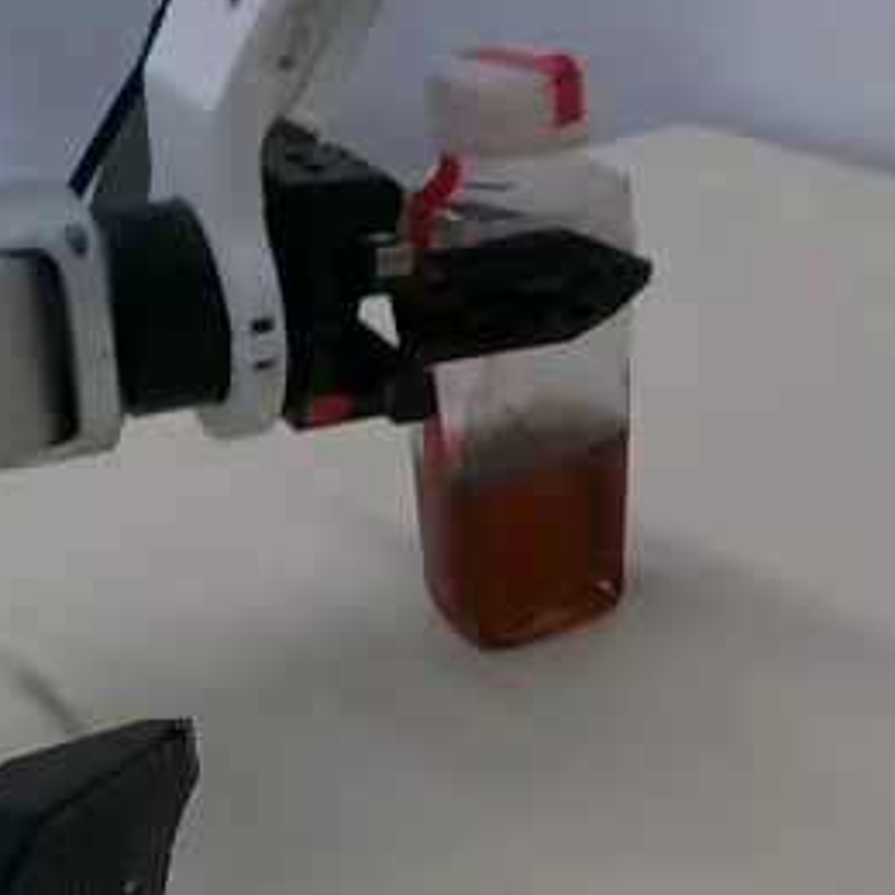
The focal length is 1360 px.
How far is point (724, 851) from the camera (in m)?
0.320
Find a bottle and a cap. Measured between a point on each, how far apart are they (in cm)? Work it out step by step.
Bottle: pixel (521, 445), depth ≈ 37.0 cm
Cap: pixel (507, 101), depth ≈ 31.7 cm
Offset in the image plane ≈ 7.4 cm
Depth offset = 37.0 - 31.7 = 5.3 cm
Straight-line distance = √(offset in the image plane² + depth offset²) = √(7.4² + 5.3²) = 9.1 cm
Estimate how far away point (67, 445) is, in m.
0.315
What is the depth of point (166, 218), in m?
0.308
